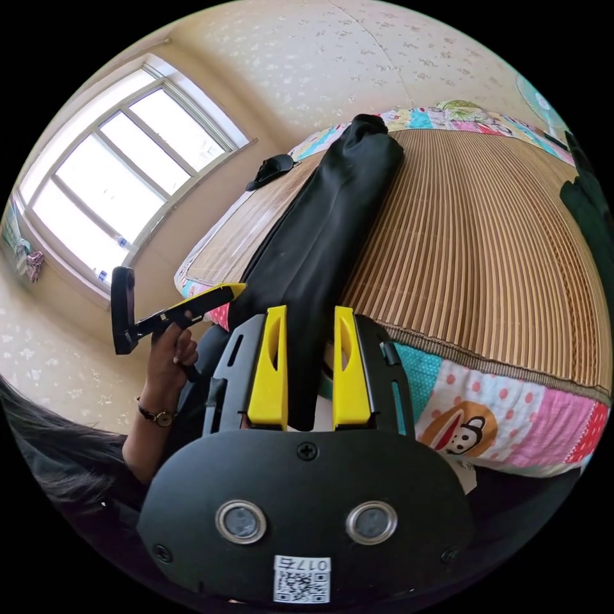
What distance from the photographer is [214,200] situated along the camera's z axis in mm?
1056

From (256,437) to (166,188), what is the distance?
5.563ft

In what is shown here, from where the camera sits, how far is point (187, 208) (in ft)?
3.163

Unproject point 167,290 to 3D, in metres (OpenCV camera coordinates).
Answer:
(-0.951, -0.157, 0.997)

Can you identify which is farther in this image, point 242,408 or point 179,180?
point 179,180

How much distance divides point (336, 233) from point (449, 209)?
16.6cm

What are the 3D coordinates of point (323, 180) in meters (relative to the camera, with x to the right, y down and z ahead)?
(0.039, -0.316, 0.359)

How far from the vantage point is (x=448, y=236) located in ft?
0.520

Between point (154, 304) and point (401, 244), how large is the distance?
4.534ft

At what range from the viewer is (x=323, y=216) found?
0.271m

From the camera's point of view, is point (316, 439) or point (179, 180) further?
point (179, 180)

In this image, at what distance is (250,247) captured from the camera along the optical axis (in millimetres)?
387

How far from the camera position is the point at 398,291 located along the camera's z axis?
0.161 meters

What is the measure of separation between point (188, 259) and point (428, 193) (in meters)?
0.888

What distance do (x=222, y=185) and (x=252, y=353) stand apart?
151.2 cm

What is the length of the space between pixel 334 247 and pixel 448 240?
13.6 cm

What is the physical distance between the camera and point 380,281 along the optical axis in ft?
0.573

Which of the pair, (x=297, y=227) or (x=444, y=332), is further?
(x=297, y=227)

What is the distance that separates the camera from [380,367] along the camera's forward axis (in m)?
0.077

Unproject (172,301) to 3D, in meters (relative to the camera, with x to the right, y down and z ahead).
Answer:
(-0.935, -0.080, 1.032)

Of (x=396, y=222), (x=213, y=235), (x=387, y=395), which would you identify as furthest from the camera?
(x=213, y=235)

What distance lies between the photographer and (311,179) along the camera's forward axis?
0.403 metres

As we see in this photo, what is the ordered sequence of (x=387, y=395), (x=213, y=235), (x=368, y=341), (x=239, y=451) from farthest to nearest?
(x=213, y=235), (x=368, y=341), (x=387, y=395), (x=239, y=451)
